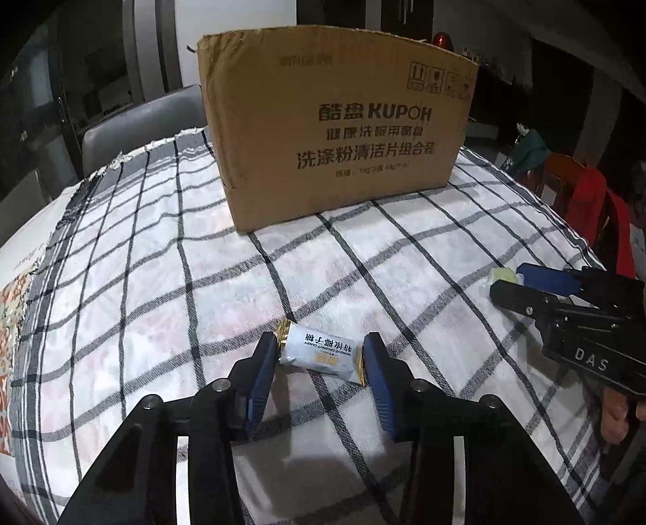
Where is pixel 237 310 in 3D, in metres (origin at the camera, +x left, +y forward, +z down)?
(0.052, 0.144, 0.029)

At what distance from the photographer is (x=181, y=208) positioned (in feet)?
0.730

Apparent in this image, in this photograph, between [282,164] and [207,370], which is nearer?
[207,370]

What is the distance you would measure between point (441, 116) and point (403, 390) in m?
0.216

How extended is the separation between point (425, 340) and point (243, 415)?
109mm

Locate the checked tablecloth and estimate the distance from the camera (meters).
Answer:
(161, 284), 0.157 meters

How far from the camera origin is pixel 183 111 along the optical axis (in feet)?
1.476

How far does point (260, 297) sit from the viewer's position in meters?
0.152

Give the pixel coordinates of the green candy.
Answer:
[504, 277]

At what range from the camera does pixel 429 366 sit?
0.120 metres

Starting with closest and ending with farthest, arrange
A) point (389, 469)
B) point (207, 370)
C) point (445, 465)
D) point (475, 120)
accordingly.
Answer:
point (445, 465)
point (389, 469)
point (207, 370)
point (475, 120)

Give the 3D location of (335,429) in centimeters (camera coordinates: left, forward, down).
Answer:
(-0.6, 9.9, 7.9)

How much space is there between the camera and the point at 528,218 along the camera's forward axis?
229mm

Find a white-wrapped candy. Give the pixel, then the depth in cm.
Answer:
[321,353], 11.4 cm

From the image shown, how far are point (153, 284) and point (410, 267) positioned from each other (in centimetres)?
19.0

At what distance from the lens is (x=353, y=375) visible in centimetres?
11.3

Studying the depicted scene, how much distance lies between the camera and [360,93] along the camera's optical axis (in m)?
0.140

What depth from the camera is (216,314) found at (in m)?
0.142

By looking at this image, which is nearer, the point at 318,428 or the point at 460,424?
the point at 460,424

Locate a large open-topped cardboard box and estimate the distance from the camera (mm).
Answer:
(336, 133), 158 mm

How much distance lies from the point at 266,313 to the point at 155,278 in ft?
0.324
